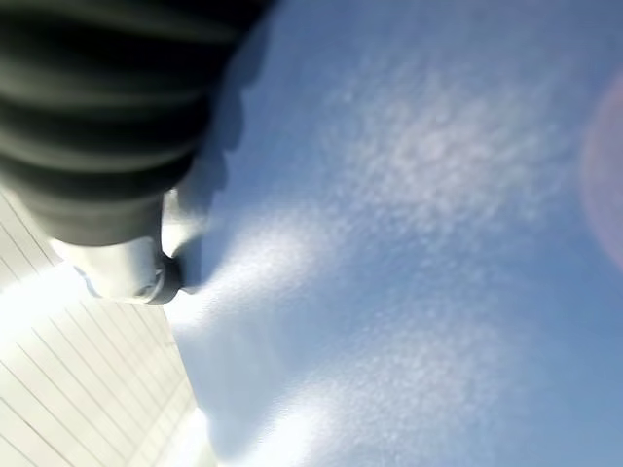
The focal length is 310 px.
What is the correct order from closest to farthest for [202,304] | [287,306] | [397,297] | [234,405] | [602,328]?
[602,328] → [397,297] → [287,306] → [202,304] → [234,405]

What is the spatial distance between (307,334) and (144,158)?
2.54 inches

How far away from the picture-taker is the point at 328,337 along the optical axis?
3.51 inches

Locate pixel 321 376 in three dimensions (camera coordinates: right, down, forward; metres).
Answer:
(0.009, 0.043, 0.100)

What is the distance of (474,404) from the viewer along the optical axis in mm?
70

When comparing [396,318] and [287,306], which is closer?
[396,318]

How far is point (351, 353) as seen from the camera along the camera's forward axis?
3.44 inches

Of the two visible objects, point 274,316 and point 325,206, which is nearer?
point 325,206

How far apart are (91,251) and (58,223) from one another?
1.1 cm

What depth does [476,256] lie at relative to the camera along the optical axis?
5.4 centimetres

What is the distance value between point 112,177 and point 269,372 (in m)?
0.09

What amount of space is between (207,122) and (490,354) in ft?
0.25

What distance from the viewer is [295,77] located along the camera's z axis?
0.180 ft

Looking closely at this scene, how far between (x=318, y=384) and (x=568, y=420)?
2.59 inches

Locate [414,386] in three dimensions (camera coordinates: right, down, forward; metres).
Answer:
(0.030, 0.036, 0.079)

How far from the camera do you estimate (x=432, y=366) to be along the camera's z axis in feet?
0.23

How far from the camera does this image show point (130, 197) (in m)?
0.07

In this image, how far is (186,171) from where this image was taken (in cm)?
8.0

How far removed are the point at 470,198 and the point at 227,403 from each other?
5.78 inches

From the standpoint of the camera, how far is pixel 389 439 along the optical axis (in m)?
0.10

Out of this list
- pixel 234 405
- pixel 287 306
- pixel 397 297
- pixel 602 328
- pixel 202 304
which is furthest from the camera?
pixel 234 405

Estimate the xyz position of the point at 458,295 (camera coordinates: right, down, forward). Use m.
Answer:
(0.032, 0.010, 0.060)
